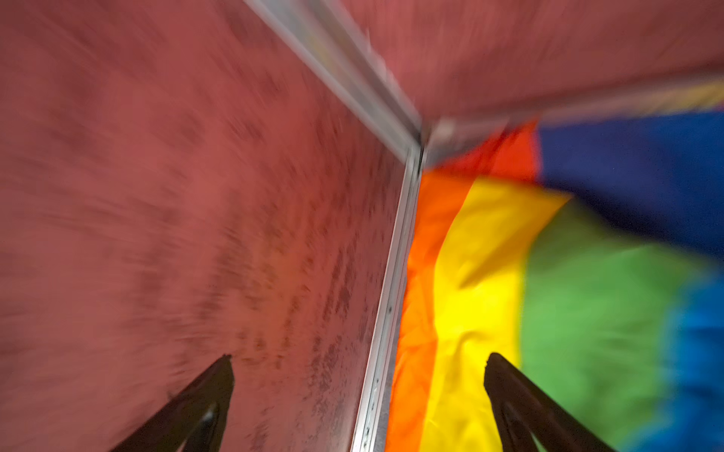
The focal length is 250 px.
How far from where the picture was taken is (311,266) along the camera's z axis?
25.0 centimetres

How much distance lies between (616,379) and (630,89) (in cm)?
22.4

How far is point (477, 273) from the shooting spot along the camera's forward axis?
0.189 m

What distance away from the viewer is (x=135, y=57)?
0.465 feet

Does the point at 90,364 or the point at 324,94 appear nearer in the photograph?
the point at 90,364

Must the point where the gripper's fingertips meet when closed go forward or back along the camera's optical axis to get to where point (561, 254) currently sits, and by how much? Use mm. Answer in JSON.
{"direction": "forward", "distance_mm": 56}

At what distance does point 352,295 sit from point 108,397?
20.9 cm

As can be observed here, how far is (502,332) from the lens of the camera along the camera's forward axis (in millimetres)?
180

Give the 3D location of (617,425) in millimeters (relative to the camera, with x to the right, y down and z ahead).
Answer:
(142, 103, 139)

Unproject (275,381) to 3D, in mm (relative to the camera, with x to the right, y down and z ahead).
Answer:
(-75, 132, 228)

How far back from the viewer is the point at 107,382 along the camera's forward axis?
0.465ft

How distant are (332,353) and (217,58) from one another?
0.272 m

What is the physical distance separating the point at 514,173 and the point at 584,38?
0.337ft

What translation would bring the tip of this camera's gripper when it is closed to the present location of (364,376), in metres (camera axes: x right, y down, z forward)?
(0.008, 0.138, 0.244)

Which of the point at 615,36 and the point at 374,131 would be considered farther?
the point at 374,131

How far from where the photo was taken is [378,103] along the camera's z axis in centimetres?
28.1

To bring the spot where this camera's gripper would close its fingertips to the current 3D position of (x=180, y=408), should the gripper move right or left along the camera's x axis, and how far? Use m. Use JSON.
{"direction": "left", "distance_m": 0.048}

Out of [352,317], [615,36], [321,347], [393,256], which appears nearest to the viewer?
[615,36]

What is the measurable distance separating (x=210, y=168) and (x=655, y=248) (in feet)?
0.849

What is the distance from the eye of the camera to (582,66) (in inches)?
8.56

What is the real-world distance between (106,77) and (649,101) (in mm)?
381

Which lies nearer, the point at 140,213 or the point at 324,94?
the point at 140,213

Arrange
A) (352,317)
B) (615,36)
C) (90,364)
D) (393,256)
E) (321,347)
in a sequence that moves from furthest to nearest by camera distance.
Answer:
1. (393,256)
2. (352,317)
3. (321,347)
4. (615,36)
5. (90,364)

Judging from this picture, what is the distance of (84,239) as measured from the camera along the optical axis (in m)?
0.131

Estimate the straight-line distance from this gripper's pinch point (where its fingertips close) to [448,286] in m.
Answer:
0.139

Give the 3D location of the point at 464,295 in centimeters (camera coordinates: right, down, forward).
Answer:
(8.2, 5.1, 19.7)

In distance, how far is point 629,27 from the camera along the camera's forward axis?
0.180 m
